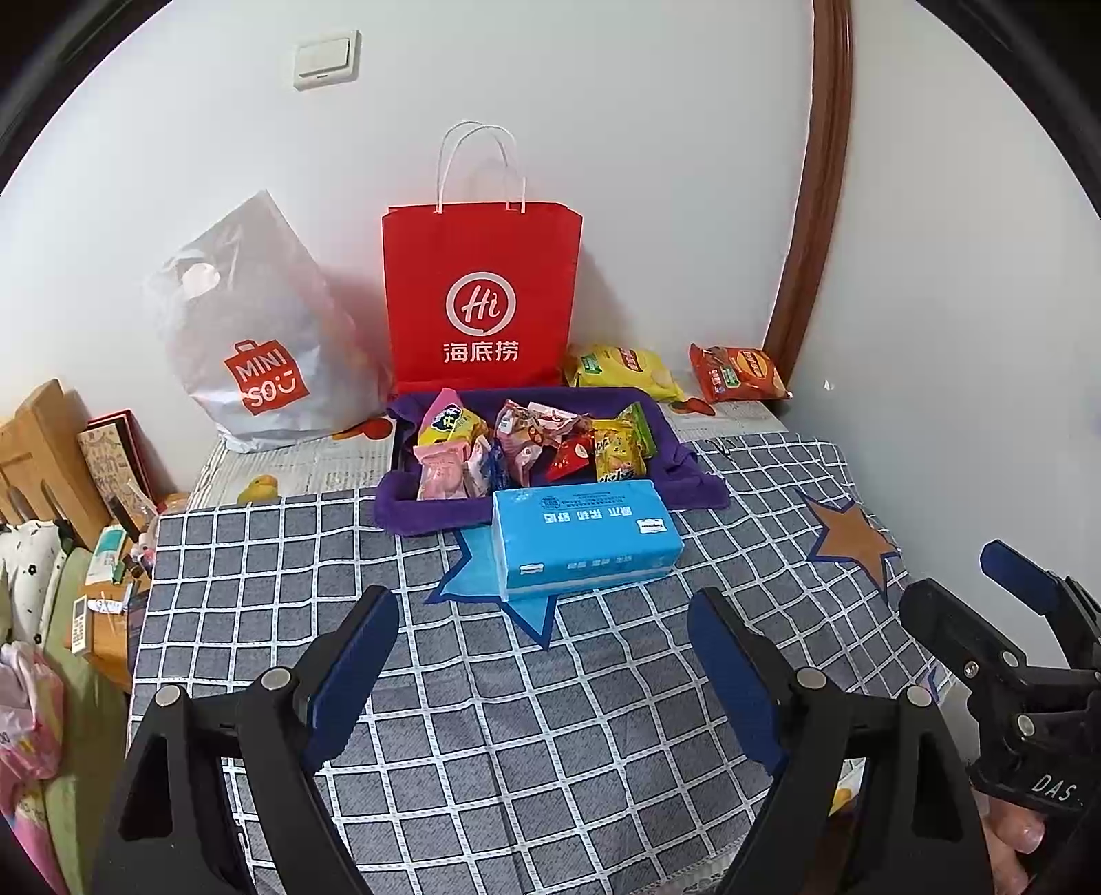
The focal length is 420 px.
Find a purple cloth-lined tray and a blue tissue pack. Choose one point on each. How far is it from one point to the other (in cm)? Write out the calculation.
Purple cloth-lined tray: at (427, 506), depth ≈ 38.6 cm
Blue tissue pack: at (585, 537), depth ≈ 34.6 cm
Difference in the image plane ≈ 14.5 cm
Depth difference = 38.6 − 34.6 = 4.0 cm
Total distance = √(difference in the image plane² + depth difference²) = √(14.5² + 4.0²) = 15.0 cm
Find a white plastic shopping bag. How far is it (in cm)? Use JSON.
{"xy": [255, 337], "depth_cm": 37.2}
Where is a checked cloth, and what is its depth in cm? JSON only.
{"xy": [524, 723], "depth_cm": 27.4}
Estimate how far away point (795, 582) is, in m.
0.38
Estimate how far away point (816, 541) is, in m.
0.43
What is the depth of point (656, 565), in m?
0.37
